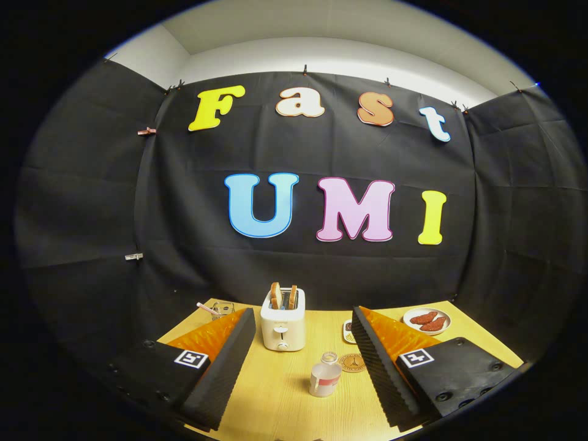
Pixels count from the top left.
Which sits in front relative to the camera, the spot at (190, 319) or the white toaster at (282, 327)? white toaster at (282, 327)
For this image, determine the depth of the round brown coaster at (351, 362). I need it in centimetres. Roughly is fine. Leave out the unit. 43
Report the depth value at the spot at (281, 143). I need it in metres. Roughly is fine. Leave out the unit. 0.84
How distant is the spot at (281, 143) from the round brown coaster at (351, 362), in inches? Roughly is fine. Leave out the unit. 39
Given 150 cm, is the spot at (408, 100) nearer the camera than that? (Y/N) Y.
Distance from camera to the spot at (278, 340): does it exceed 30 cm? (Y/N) Y.
